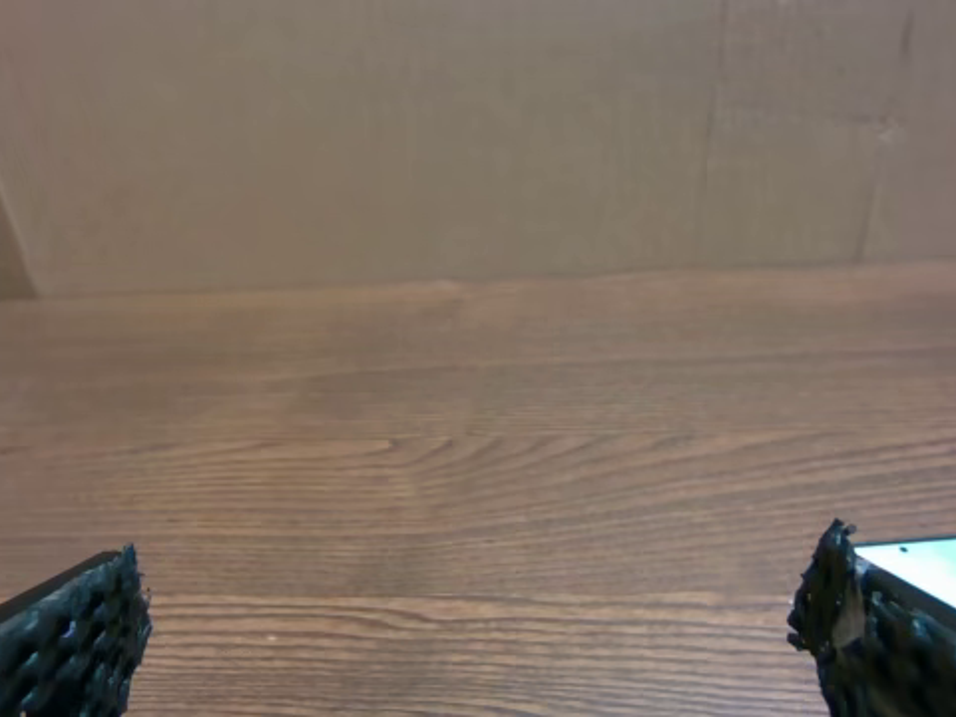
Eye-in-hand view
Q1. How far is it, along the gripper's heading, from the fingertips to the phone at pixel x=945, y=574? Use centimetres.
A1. Approximately 13.9 centimetres.

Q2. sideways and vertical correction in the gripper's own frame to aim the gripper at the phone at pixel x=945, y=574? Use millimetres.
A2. Aligning the claw with the phone at pixel x=945, y=574 in gripper coordinates takes 214 millimetres to the right and 134 millimetres down.

